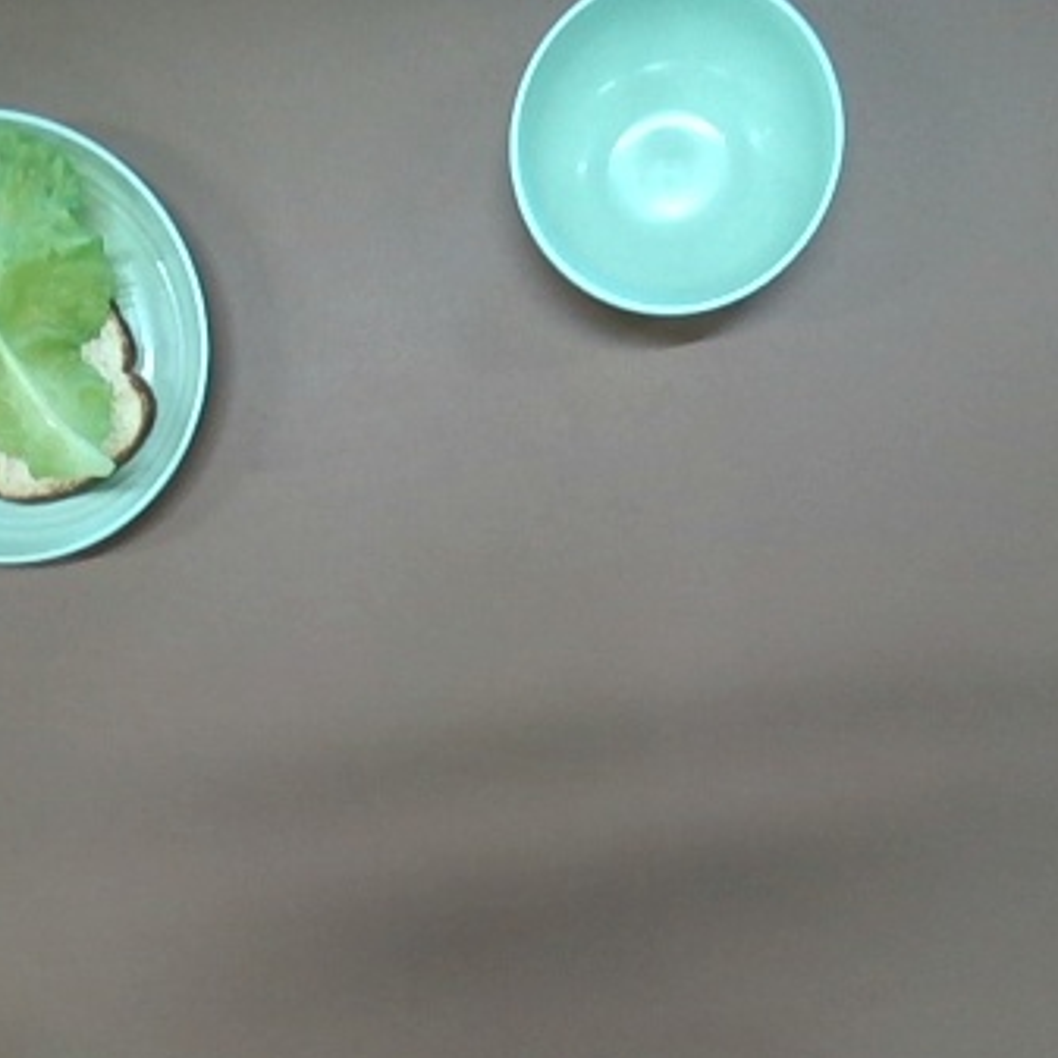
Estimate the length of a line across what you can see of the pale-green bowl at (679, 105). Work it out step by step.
Actual size ≈ 13.5 cm
Opposite edges: (510, 138), (842, 138)
Size in pixels = 842 - 510 = 332 px
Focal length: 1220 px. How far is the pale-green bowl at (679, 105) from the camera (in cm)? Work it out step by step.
Depth = focal length × actual size / size in pixels = 1220 × 13.5 / 332 = 49.6 cm
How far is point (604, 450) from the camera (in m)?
0.567
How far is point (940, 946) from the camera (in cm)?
60.3
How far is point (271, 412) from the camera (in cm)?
57.2
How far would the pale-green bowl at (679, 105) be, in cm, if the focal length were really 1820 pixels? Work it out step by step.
Depth = focal length × actual size / size in pixels = 1820 × 13.5 / 332 = 74.0 cm
